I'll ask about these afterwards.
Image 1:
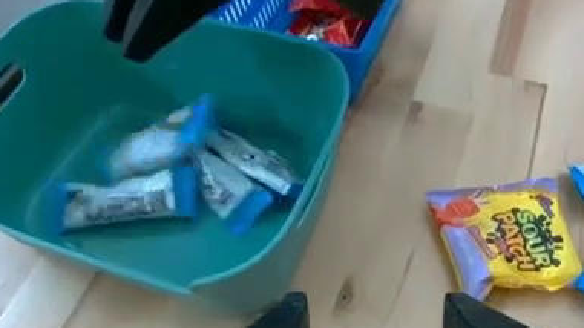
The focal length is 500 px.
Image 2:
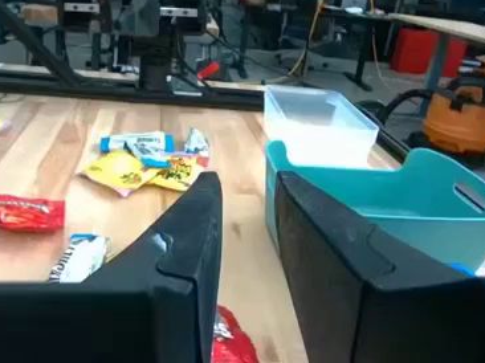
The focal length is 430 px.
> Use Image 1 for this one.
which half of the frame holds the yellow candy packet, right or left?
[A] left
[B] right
B
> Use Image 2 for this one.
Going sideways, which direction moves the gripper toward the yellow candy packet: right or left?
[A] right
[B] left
B
